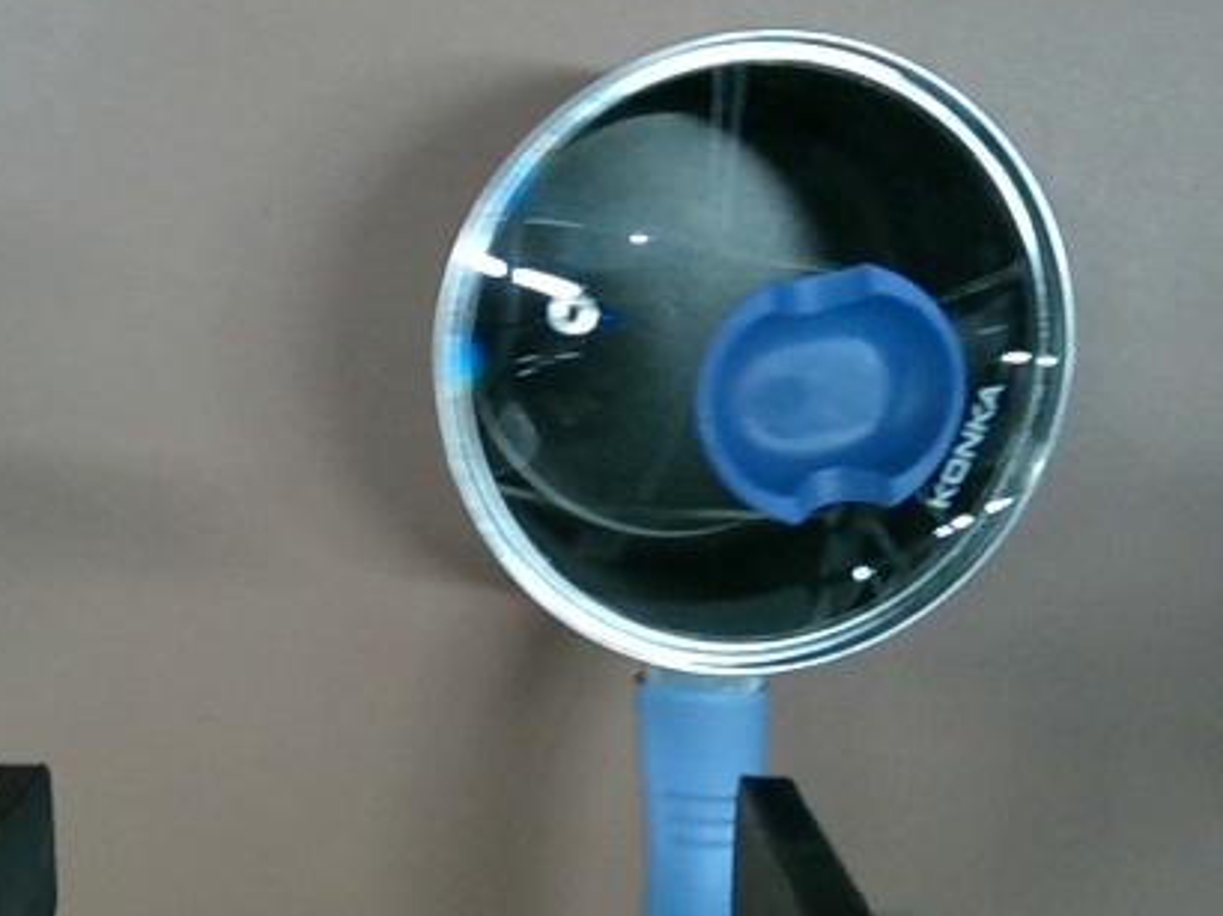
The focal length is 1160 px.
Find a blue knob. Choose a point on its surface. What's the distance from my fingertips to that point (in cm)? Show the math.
Where the fingertips would meet: pixel (396, 841), depth ≈ 16.4 cm
Blue knob: pixel (833, 383), depth ≈ 26.2 cm
Forward = object depth − fingertip depth = 26.2 − 16.4 = 9.8 cm
Right of the fingertips ≈ 9.3 cm
Down from the fingertips ≈ -6.7 cm
Total distance = √(forward² + right² + down²) = √(9.8² + 9.3² + (-6.7)²) = 15.1 cm
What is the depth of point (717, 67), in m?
0.296
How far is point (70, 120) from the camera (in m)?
0.365
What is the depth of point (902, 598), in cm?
32.3
